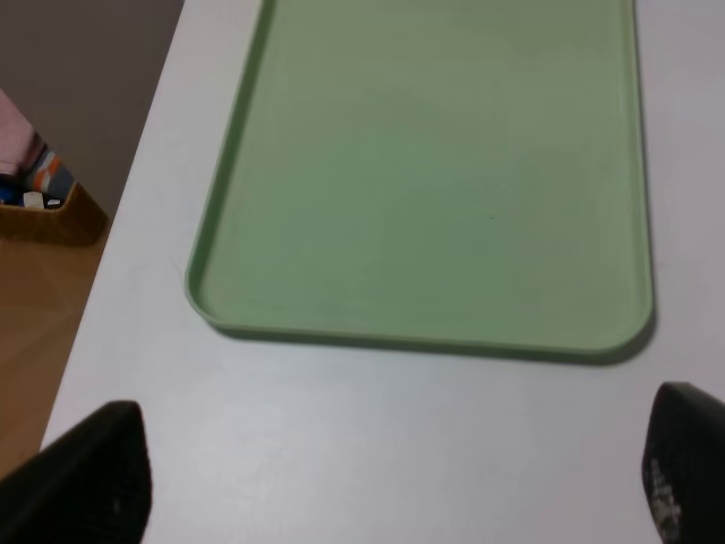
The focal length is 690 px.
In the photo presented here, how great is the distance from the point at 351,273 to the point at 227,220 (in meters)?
0.09

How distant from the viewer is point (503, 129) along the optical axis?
45.0cm

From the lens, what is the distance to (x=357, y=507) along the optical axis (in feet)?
1.15

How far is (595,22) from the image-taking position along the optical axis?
1.583 ft

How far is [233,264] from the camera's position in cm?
43.0

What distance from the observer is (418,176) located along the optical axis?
1.450 ft

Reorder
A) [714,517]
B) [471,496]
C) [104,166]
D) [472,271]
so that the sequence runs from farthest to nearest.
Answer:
[104,166] → [472,271] → [471,496] → [714,517]

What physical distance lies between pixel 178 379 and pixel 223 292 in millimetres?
58

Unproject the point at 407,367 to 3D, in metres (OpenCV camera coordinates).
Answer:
(0.025, 0.056, 0.383)

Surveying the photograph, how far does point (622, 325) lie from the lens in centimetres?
37.6

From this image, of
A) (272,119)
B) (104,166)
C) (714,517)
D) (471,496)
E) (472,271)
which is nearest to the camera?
(714,517)

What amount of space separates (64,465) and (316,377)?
11.85 inches

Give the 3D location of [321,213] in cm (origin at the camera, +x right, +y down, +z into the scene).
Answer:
(-2.6, -3.5, 43.9)

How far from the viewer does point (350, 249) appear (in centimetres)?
42.3

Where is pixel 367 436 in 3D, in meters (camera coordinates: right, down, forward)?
(0.003, 0.090, 0.368)

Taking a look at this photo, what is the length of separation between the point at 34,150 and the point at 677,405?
5.152ft

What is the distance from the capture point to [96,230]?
1531mm

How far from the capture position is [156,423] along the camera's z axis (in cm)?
38.9

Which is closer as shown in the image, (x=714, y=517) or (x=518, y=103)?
(x=714, y=517)

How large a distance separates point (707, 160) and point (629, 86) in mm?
70

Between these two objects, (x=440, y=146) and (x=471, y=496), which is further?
(x=440, y=146)

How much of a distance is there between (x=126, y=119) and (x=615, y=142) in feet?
2.63

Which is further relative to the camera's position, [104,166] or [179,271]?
[104,166]
